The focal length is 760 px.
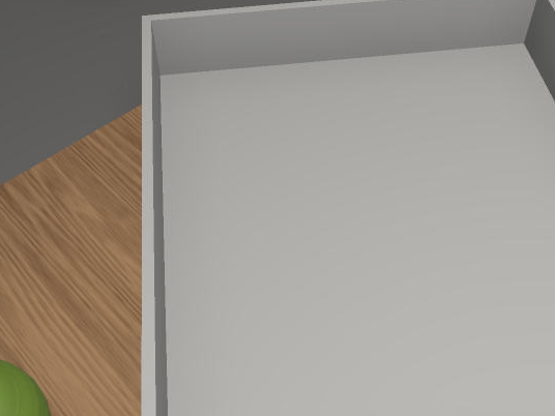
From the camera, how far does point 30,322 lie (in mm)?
416

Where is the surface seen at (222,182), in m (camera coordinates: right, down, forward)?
(-0.035, -0.016, 0.478)

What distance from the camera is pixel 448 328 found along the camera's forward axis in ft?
1.343

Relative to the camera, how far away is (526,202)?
466 mm

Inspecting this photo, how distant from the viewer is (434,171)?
483 millimetres

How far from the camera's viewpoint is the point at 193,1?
611 mm

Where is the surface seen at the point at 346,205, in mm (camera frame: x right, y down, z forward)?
(42, -2, 465)

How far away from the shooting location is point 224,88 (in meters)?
0.536

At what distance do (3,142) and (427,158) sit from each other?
0.927 ft

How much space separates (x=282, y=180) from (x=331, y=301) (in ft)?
0.308

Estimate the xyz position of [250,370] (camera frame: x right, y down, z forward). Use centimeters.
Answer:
(-1.4, 8.4, 39.4)

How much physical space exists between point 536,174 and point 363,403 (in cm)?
19.4

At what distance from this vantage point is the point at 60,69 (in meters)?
0.558

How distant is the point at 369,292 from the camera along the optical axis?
0.424m

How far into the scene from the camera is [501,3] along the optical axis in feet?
1.753
